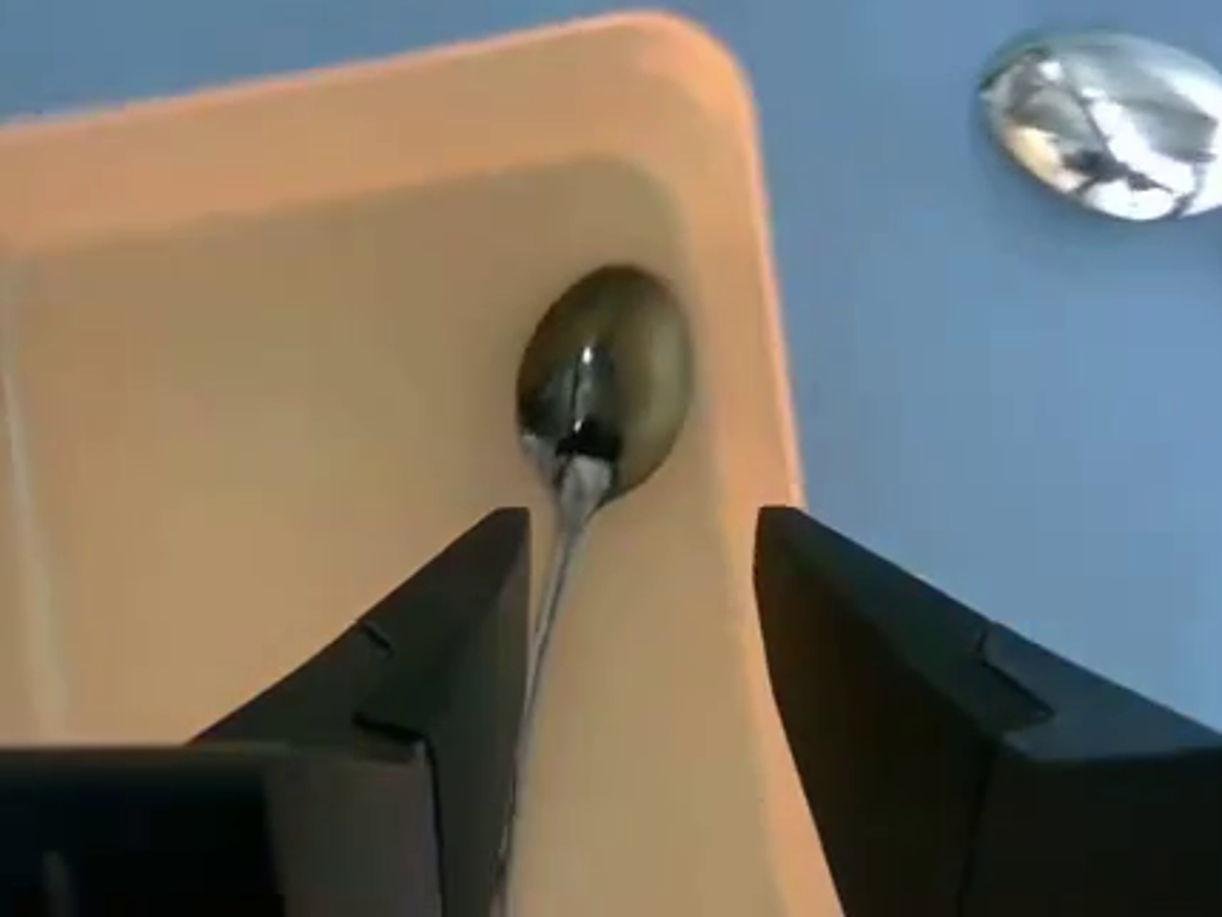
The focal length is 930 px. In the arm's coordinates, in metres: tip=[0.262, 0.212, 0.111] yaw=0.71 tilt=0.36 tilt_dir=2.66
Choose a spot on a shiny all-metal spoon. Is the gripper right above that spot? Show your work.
Shiny all-metal spoon: pixel (599, 400)
Spot straight below the gripper: (685, 475)
Offset right in the image ≈ -0.018 m
Offset up in the image ≈ 0.018 m
Image right, in the arm's axes = (cos(yaw), sin(yaw)) = (cos(0.71), sin(0.71)) = (0.758, 0.652)
Image up, in the arm's axes = (-sin(yaw), cos(yaw)) = (-0.652, 0.758)
Move = offset right × image right + offset up × image up = -0.018 × (0.758, 0.652) + 0.018 × (-0.652, 0.758) = (-0.025, 0.002) m
Goal = tip + move = (0.262, 0.212) + (-0.025, 0.002) = (0.237, 0.214) m
Length of the move = √((-0.025)² + 0.002²) = 0.025 m
Lined up (within 0.02 m)? 0.025 ≥ 0.02, so no
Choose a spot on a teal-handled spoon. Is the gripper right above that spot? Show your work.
Teal-handled spoon: pixel (1206, 163)
Spot straight below the gripper: (685, 475)
Offset right in the image ≈ 0.115 m
Offset up in the image ≈ 0.070 m
Image right, in the arm's axes = (cos(yaw), sin(yaw)) = (cos(0.71), sin(0.71)) = (0.758, 0.652)
Image up, in the arm's axes = (-sin(yaw), cos(yaw)) = (-0.652, 0.758)
Move = offset right × image right + offset up × image up = 0.115 × (0.758, 0.652) + 0.070 × (-0.652, 0.758) = (0.042, 0.128) m
Goal = tip + move = (0.262, 0.212) + (0.042, 0.128) = (0.304, 0.340) m
Length of the move = √(0.042² + 0.128²) = 0.135 m
Lined up (within 0.02 m)? 0.135 ≥ 0.02, so no
